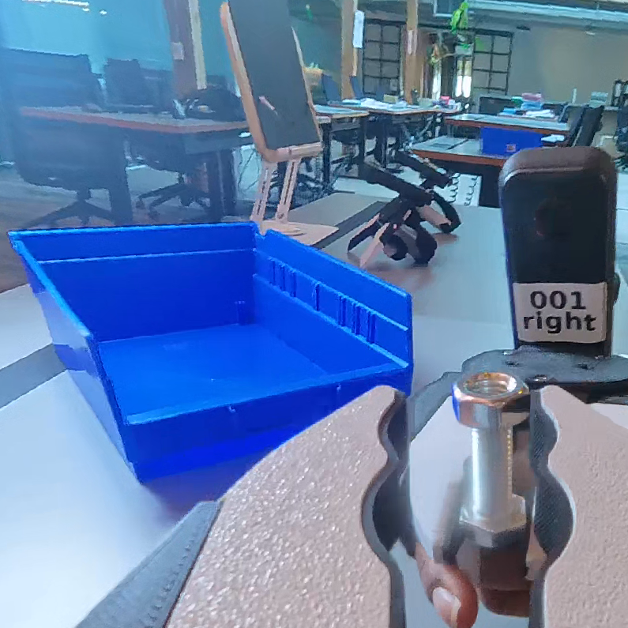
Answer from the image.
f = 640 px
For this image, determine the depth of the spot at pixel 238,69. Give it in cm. 115.8 cm
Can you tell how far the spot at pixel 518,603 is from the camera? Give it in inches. 8.8 in
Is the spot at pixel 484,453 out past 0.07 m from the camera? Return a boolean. True
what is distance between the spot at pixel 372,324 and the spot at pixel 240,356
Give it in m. 0.163 m
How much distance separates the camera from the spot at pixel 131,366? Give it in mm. 611 mm
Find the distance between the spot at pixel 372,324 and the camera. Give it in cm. 52.0 cm
